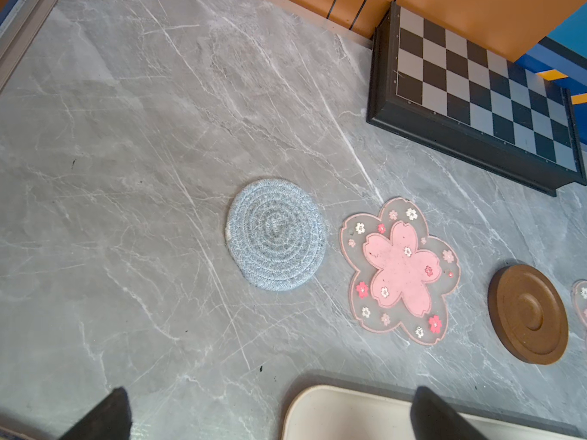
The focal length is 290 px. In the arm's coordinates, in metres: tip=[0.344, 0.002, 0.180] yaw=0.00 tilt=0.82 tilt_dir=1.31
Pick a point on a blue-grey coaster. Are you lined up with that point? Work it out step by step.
Blue-grey coaster: at (275, 229)
Going straight down, the gripper lands at: (216, 366)
Error right in the image ≈ 0.050 m
Error up in the image ≈ 0.118 m
Image right, in the arm's axes = (cos(yaw), sin(yaw)) = (cos(0.00), sin(0.00)) = (1.000, 0.000)
Image up, in the arm's axes = (-sin(yaw), cos(yaw)) = (0.000, 1.000)
Move = error right × image right + error up × image up = 0.050 × (1.000, 0.000) + 0.118 × (0.000, 1.000) = (0.050, 0.118) m
New position = tip + move = (0.344, 0.002) + (0.050, 0.118) = (0.394, 0.120) m
Length of the move = √(0.050² + 0.118²) = 0.128 m
Lined up (within 0.02 m)? 0.128 ≥ 0.02, so no
